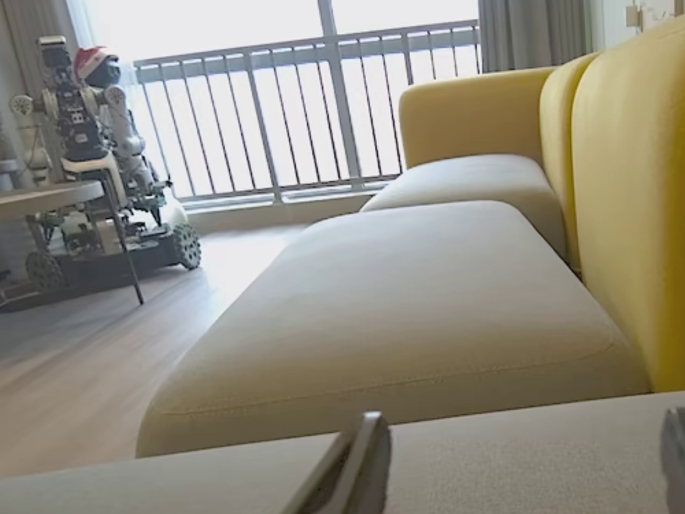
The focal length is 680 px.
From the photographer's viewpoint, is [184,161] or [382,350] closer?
[382,350]

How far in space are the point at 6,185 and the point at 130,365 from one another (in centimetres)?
130.0

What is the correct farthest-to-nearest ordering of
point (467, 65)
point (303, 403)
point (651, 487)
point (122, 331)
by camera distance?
point (467, 65)
point (122, 331)
point (303, 403)
point (651, 487)

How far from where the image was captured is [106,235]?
114.99 inches

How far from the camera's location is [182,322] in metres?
2.29

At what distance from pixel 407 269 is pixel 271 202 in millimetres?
2710

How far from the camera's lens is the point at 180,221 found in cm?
314.1

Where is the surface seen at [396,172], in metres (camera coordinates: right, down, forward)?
(0.287, -0.438, 3.598)

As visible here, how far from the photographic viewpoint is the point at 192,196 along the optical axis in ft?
12.66

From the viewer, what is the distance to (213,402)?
0.78 m

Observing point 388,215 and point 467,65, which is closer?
point 388,215

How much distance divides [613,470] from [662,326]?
0.33 meters

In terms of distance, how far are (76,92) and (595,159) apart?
2229mm

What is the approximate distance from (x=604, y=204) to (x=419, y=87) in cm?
179.8

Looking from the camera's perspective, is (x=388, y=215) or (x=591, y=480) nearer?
(x=591, y=480)

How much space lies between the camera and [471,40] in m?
3.35

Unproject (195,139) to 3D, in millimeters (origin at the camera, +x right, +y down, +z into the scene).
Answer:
(-710, -587, 3779)

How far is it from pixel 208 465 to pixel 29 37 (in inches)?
135.03

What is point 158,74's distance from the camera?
3728 mm

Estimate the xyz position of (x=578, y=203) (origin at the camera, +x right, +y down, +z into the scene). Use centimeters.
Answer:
(48.3, -11.5, 135.7)

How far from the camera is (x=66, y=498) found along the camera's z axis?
0.51 metres

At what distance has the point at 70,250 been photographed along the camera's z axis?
2.96 meters

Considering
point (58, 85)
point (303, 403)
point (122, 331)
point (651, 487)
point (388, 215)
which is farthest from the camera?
point (58, 85)
